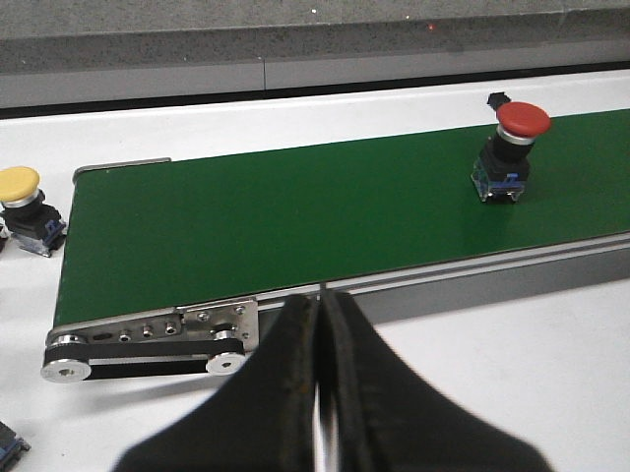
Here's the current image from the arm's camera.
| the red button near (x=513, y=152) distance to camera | 35.5 centimeters. |
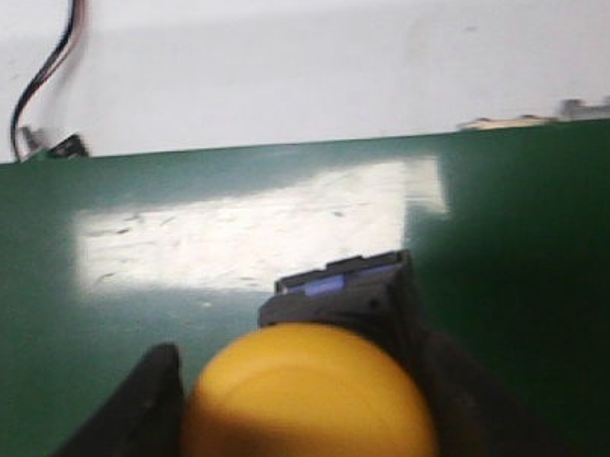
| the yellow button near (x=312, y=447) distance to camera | 9.3 centimeters. |
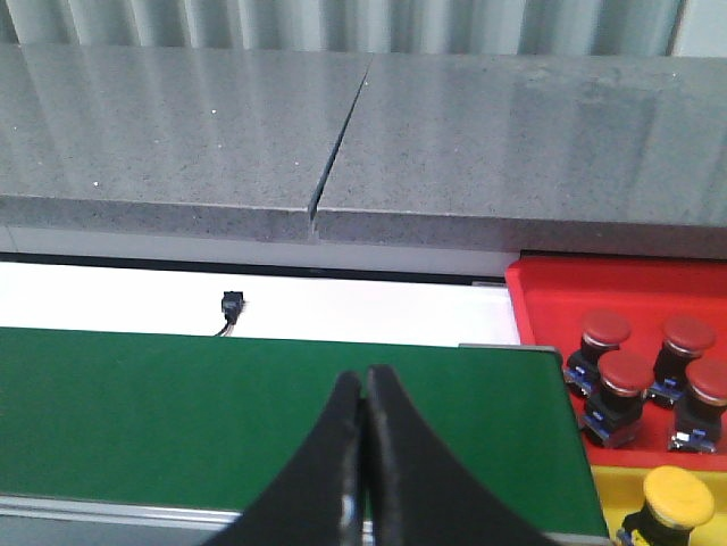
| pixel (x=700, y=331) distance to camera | 44.1 centimeters. |
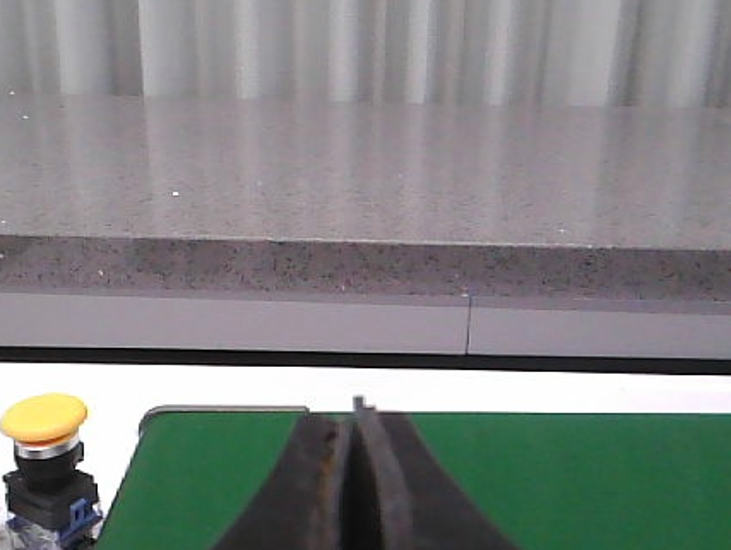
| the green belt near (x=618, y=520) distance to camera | 33.0 centimeters. |
